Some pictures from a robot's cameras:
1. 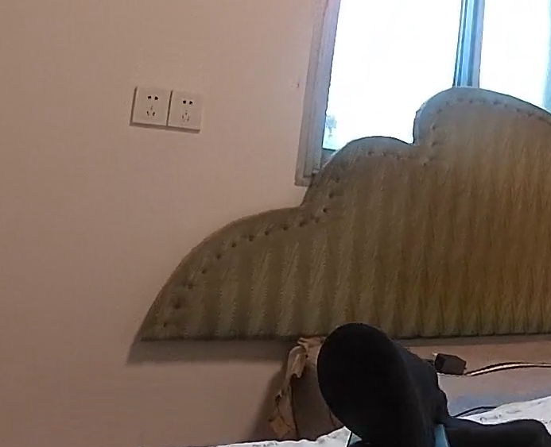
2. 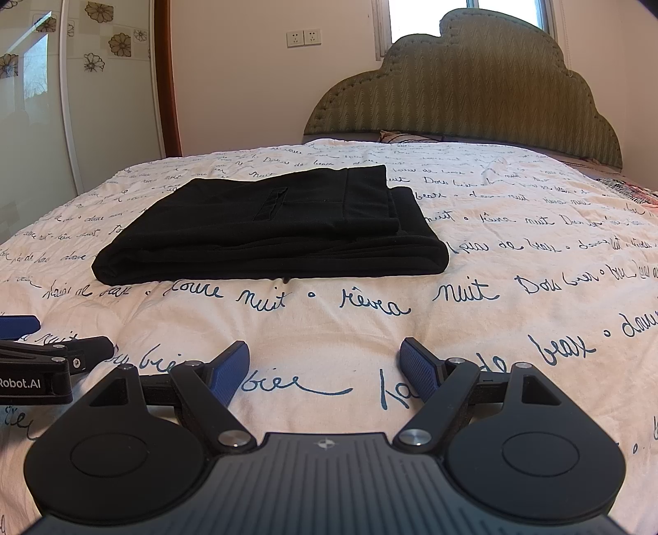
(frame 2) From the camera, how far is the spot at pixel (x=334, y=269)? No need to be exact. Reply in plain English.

Estimated at 0.2 meters.

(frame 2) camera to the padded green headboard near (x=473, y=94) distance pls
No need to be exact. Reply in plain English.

The depth is 1.2 meters.

